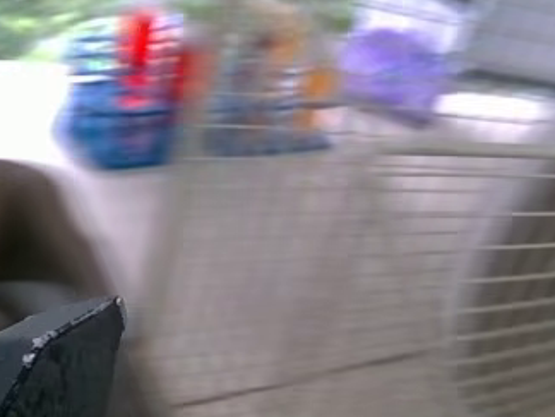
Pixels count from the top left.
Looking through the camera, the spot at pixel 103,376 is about 9 cm away.
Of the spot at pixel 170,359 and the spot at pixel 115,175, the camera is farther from the spot at pixel 115,175.
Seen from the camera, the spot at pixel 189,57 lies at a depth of 45 cm.
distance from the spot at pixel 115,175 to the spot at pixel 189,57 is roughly 9 cm
